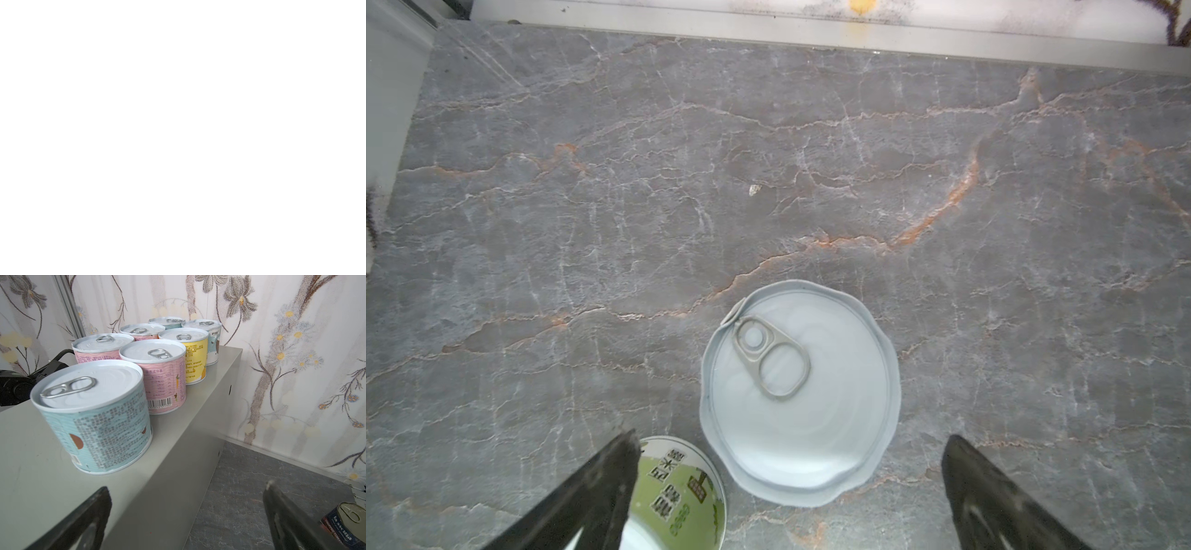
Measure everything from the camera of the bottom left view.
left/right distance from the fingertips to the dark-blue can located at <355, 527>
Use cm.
right by 33.8 centimetres
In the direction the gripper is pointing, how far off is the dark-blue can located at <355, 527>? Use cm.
about 10.8 centimetres
